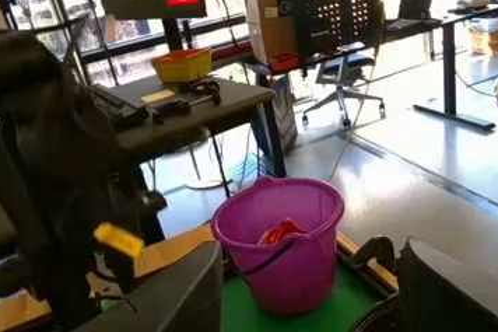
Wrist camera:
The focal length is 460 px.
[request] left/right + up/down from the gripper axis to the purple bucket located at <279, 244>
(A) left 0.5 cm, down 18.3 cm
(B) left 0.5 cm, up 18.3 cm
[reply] (A)
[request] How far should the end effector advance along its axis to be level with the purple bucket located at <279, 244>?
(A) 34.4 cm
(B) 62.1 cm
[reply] (A)
